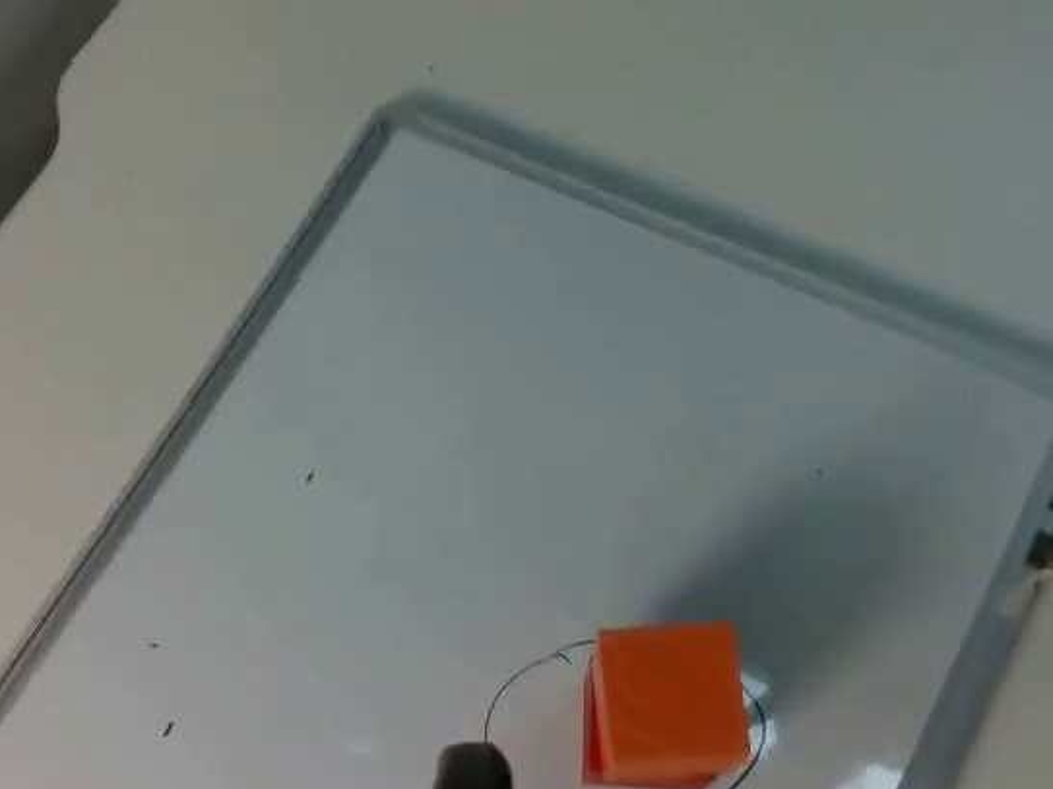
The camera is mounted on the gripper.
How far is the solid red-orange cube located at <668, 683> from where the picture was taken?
42 cm.
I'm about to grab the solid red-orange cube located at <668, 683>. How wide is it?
5 cm.
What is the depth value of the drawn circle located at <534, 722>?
52 cm.
